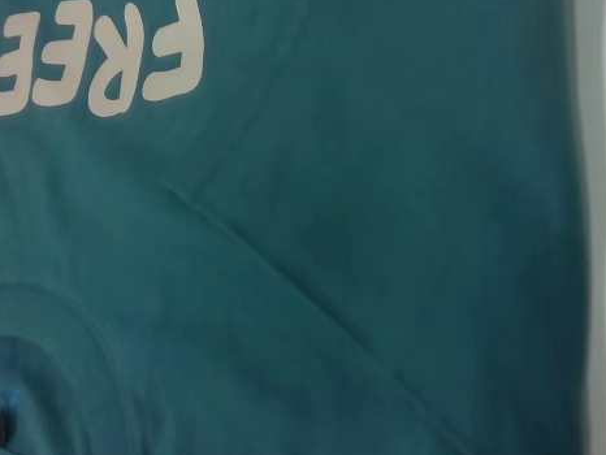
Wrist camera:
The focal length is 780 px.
[request] What distance separates the point at (447, 358) from the camera?
[reply] 23.6 centimetres.
[request] What distance separates the point at (297, 224) from the camera?
[reply] 27.8 centimetres.
[request] What distance separates the point at (21, 143) from the camera?
[reply] 38.5 centimetres.
[request] What distance separates the point at (184, 446) from the camera?
[reply] 28.9 centimetres.
[request] What distance separates the point at (494, 217) from the camera?
[reply] 23.6 centimetres.
[request] What distance separates the point at (514, 117) from the camera?
[reply] 23.7 centimetres.
[request] Please tell me the depth of the point at (184, 412) as seen from the camera.
[reply] 29.2 centimetres.
